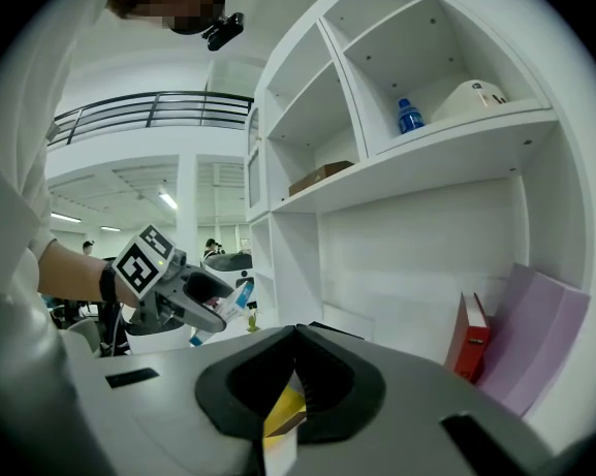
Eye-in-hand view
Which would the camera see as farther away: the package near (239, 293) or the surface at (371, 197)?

That's the surface at (371, 197).

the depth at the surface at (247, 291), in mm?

That's 256 millimeters.

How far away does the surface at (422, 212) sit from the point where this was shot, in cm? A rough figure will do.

37 centimeters or so.

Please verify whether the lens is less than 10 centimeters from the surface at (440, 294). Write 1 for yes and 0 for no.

0

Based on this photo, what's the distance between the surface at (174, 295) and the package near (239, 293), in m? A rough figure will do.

About 0.10 meters apart.

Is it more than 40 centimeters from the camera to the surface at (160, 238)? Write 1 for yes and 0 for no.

0

